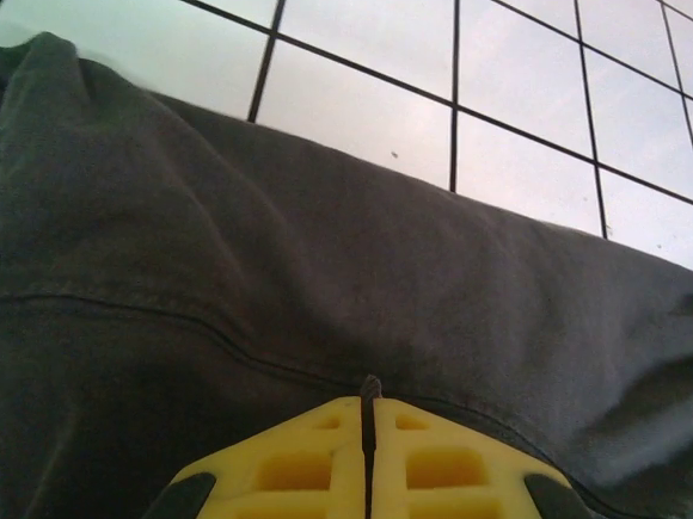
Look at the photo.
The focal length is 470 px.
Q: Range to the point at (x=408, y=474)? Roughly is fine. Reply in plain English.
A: It's 7 centimeters away.
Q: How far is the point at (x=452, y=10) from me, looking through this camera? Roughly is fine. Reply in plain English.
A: The point at (x=452, y=10) sits about 28 centimeters away.
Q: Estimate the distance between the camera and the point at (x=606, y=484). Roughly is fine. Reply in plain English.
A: Depth: 19 centimeters.
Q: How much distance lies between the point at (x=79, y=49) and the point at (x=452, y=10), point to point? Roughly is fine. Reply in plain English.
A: About 20 centimeters, straight-line.
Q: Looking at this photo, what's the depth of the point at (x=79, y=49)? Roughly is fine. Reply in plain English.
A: The camera is 18 centimeters from the point at (x=79, y=49).
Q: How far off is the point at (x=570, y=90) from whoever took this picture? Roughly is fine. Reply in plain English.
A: That's 29 centimeters.
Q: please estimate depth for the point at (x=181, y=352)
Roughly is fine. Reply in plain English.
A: I'd say 13 centimeters.
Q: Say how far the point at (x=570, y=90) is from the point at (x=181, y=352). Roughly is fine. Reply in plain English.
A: That's roughly 28 centimeters.
